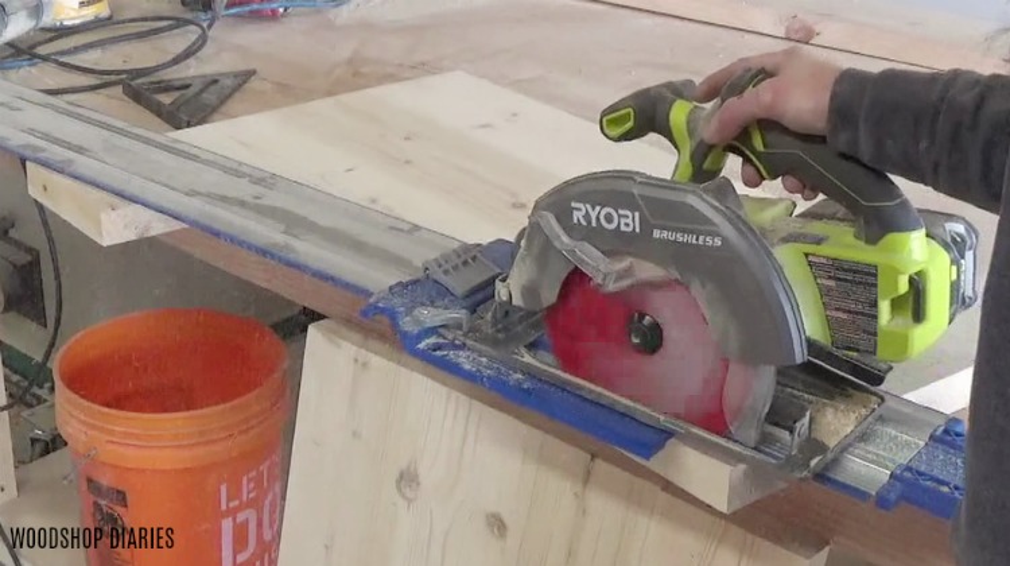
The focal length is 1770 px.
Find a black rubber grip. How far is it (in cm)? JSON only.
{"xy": [832, 178], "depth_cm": 136.5}
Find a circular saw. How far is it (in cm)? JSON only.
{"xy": [729, 285], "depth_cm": 120.0}
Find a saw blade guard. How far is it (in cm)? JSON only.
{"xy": [672, 271], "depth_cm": 122.5}
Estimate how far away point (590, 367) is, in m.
1.298
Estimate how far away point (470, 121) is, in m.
1.990
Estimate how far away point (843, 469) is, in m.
1.260
